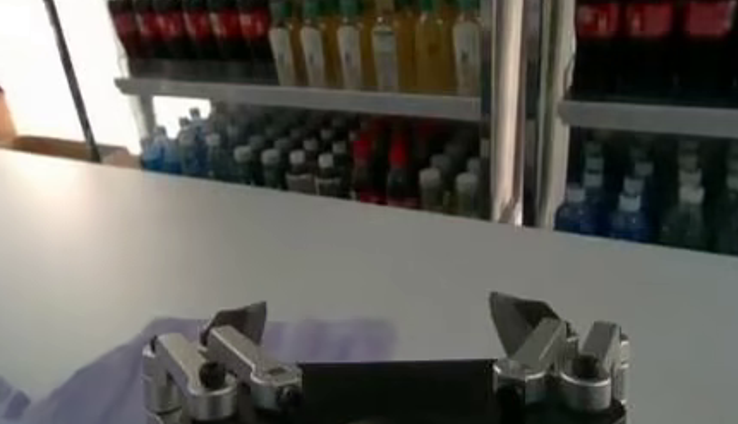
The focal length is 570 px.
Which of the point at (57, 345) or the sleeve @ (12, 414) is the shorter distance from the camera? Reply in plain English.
Going with the sleeve @ (12, 414).
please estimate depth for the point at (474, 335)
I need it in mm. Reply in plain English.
Somewhere near 325 mm.
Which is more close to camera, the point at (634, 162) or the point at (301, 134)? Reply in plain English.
The point at (634, 162), by the look of it.
